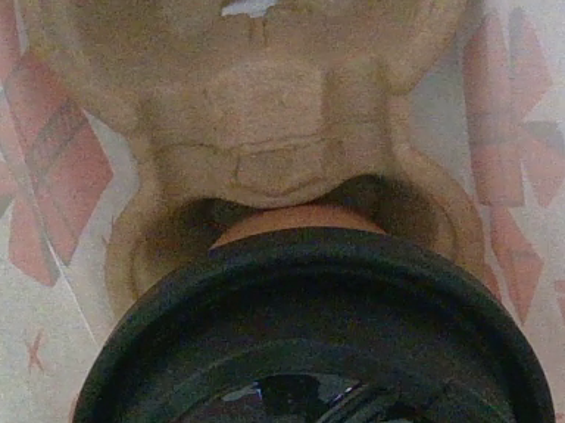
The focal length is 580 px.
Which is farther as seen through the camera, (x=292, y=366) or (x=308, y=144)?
(x=308, y=144)

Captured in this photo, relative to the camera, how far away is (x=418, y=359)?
81 millimetres

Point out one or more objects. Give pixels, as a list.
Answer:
- pulp cup carrier [246,77]

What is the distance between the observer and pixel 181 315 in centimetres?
9.1

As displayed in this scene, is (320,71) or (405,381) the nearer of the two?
(405,381)

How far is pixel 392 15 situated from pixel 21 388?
0.117 meters

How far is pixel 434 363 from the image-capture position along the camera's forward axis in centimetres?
8.2

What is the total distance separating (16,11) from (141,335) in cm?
8.7

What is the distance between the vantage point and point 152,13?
0.502 feet

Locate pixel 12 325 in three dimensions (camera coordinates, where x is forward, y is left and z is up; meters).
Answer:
(0.120, 0.055, -0.024)

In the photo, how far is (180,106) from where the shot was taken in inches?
5.79

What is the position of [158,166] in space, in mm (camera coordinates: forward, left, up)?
(154, 32, 12)

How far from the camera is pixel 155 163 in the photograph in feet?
0.505

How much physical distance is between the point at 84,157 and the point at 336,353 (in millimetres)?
104

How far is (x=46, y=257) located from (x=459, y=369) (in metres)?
0.101

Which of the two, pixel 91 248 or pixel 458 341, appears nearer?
pixel 458 341

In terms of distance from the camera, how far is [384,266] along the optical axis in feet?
0.293

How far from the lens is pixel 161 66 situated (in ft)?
0.490
